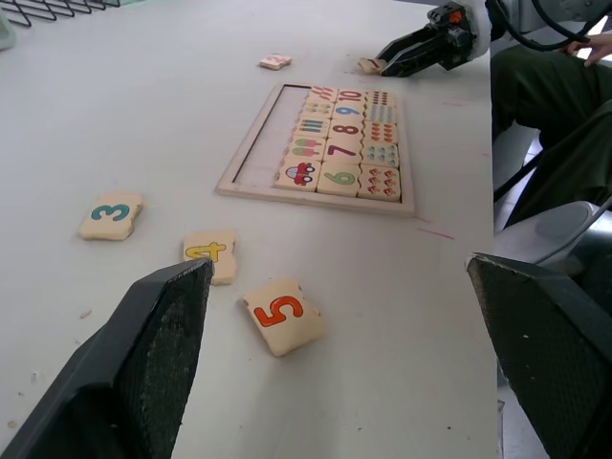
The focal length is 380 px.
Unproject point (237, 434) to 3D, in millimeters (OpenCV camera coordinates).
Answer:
(-25, 76, 136)

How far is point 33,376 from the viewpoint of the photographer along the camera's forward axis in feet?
0.488

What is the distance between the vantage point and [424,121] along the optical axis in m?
0.343

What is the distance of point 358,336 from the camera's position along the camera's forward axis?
0.561 feet

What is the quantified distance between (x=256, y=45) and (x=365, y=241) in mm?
385

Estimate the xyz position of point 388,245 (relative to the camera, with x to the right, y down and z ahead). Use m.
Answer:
(0.047, 0.010, 0.218)

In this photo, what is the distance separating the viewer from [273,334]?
16.3 centimetres

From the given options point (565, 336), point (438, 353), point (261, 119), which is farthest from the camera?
point (261, 119)

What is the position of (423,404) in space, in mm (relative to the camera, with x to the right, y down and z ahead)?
(46, 70, 148)

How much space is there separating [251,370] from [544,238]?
0.408 m

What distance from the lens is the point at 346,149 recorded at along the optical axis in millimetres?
288

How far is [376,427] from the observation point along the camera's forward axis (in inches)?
5.55

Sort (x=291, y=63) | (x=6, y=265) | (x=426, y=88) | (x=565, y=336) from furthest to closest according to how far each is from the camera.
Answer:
(x=291, y=63) → (x=426, y=88) → (x=6, y=265) → (x=565, y=336)

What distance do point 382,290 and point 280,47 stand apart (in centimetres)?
41.1

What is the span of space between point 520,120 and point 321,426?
3.138ft

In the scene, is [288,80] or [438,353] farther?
[288,80]

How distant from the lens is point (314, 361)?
160mm

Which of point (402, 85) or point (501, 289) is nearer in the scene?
point (501, 289)

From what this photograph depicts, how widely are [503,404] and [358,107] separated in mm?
271

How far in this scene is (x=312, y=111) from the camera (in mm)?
338

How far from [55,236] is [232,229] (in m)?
0.099

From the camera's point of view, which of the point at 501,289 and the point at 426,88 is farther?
the point at 426,88

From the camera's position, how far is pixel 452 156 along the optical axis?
0.982 ft
